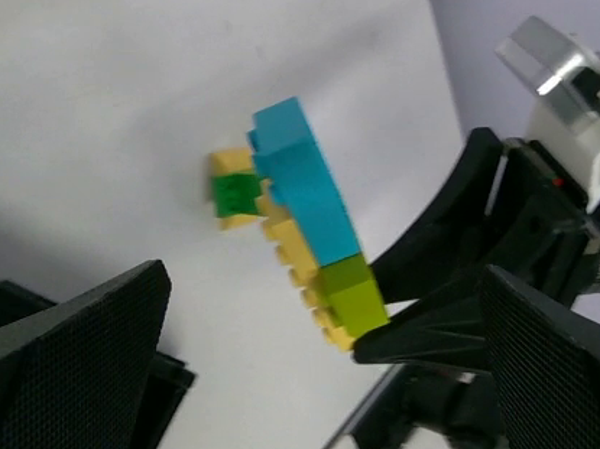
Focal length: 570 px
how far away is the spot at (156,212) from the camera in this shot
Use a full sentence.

The spot at (156,212) lies at roughly 41.8 centimeters from the camera.

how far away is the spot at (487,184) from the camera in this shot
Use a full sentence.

The spot at (487,184) lies at roughly 27.3 centimeters from the camera.

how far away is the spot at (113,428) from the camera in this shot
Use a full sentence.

The spot at (113,428) lies at roughly 12.0 centimeters from the camera.

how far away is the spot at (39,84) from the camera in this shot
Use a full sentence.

The spot at (39,84) lies at roughly 35.5 centimeters from the camera.

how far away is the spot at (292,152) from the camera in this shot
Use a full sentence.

The spot at (292,152) lies at roughly 20.1 centimeters from the camera.

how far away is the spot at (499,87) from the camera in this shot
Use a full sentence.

The spot at (499,87) lies at roughly 67.0 centimeters from the camera.

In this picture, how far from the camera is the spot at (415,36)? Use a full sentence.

In camera coordinates, the spot at (415,36) has a depth of 61.1 centimeters.

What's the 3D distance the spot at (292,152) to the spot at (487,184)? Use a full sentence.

The straight-line distance between the spot at (292,152) and the spot at (487,184) is 11.9 centimeters.

